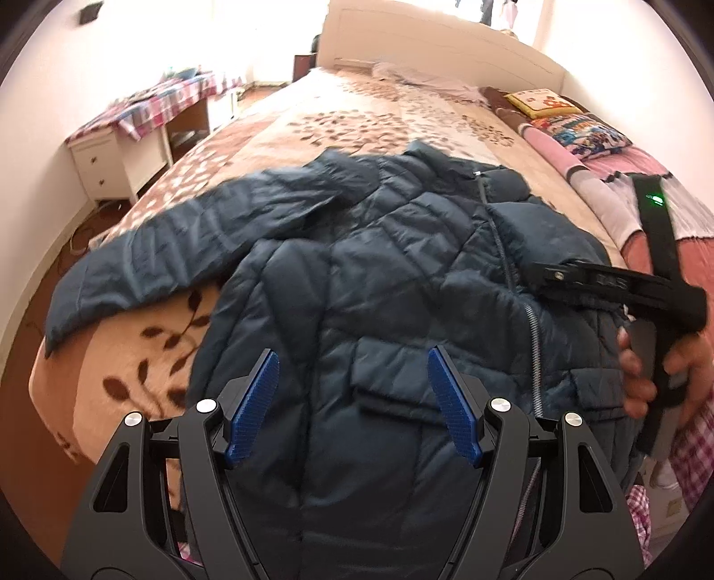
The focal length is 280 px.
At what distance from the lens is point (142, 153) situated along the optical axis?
955mm

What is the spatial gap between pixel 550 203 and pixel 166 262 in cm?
73.6

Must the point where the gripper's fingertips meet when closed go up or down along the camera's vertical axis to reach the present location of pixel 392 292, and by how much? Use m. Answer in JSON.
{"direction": "up", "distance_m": 0.033}

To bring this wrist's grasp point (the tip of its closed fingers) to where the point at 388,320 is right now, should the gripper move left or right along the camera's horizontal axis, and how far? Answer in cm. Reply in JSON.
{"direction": "right", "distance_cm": 2.7}

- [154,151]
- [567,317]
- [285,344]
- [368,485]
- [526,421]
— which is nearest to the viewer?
[526,421]

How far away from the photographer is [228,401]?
7.9 cm

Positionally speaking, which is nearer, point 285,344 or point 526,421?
point 526,421

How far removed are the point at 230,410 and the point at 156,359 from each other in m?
0.199

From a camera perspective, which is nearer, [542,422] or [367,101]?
[542,422]

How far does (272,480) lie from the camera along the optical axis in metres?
0.138

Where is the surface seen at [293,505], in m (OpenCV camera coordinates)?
(-0.039, 0.140, 0.136)

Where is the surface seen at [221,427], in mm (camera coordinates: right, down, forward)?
(-41, 42, 70)

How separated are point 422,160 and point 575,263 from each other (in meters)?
0.293

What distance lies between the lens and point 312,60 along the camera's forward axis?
6.886 feet

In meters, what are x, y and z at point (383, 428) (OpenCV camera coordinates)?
(0.020, 0.091, 0.167)

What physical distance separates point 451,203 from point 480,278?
147 millimetres

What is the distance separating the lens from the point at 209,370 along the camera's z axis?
14.9 centimetres

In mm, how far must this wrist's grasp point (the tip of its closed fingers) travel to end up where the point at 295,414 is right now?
70

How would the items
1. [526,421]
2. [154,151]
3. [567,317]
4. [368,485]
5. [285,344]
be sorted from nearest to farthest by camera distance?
[526,421] < [368,485] < [285,344] < [567,317] < [154,151]

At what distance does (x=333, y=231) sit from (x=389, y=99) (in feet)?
2.977

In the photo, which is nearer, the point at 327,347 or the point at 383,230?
the point at 327,347

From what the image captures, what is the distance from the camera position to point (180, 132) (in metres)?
1.505

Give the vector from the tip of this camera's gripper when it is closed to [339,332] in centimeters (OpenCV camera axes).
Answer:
(-1.1, -0.4, 7.2)

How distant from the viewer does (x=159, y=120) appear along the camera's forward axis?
0.912m

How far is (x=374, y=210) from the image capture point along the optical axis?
30.2 cm

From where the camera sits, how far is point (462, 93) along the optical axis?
1.204 m
